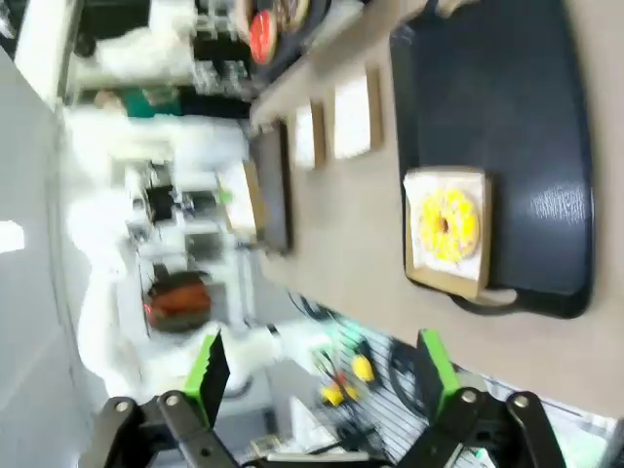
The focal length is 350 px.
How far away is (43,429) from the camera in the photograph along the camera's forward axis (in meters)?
2.141

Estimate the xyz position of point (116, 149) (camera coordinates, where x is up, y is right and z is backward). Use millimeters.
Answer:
(1114, -2368, -3714)

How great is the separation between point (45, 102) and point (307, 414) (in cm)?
409.9

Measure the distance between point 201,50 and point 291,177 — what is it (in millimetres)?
1733

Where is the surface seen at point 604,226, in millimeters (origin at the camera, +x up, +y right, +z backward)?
(15, 280, -258)

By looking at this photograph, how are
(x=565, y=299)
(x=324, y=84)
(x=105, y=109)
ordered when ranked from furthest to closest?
(x=105, y=109), (x=324, y=84), (x=565, y=299)

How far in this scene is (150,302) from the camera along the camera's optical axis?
339.9 cm

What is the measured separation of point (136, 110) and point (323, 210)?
2.392 meters

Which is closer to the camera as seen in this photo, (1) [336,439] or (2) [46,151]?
(1) [336,439]

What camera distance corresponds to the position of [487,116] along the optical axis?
369mm

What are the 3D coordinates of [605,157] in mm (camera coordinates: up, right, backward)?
(81, 279, -248)

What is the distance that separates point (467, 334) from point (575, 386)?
17.3 cm

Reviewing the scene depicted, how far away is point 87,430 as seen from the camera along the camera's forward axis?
315.5 centimetres

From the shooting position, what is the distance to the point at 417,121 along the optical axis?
0.478m

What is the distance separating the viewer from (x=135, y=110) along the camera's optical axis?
2.434 metres

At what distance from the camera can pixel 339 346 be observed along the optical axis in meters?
1.065

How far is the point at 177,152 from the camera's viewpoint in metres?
4.065

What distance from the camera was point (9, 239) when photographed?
7.286ft

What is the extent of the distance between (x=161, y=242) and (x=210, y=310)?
0.997m

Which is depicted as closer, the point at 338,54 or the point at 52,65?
the point at 338,54

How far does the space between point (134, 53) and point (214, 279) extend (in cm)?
289.3

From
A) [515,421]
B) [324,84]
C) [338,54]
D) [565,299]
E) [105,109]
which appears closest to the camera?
[515,421]

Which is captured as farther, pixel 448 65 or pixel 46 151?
pixel 46 151
